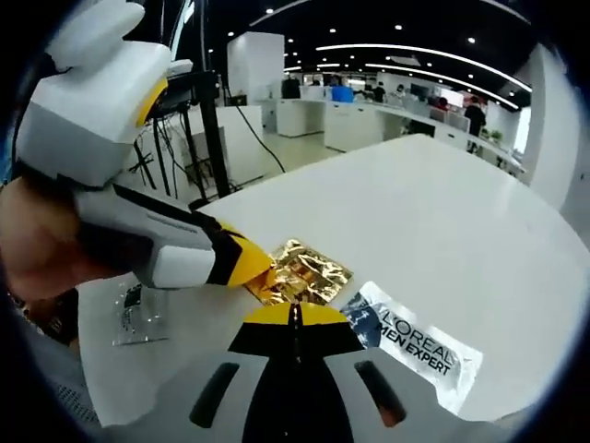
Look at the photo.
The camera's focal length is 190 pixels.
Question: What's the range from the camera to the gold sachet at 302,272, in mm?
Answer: Roughly 146 millimetres.

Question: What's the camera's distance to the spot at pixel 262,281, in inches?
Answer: 5.5 inches or so.

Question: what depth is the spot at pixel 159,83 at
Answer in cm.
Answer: Around 5.5 centimetres.

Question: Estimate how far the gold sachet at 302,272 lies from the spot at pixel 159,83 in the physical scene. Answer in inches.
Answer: About 6.0 inches, straight-line.

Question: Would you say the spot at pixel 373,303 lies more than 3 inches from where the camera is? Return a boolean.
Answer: True

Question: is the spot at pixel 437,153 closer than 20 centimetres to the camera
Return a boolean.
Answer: False

